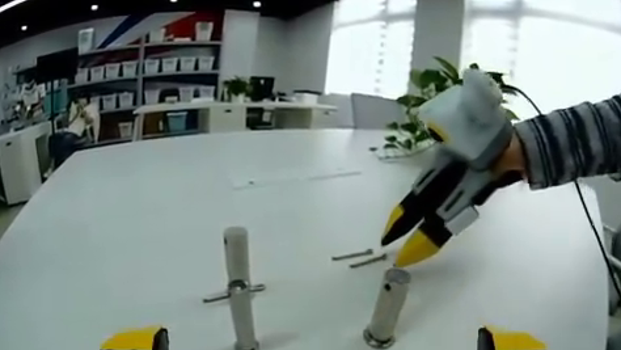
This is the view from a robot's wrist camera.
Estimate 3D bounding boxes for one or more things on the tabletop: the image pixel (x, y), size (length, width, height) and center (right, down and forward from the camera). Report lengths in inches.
- metal cylinder: [379, 332], [0.7, 0.7, 2.5], [2.2, 3.9, 6.9] in

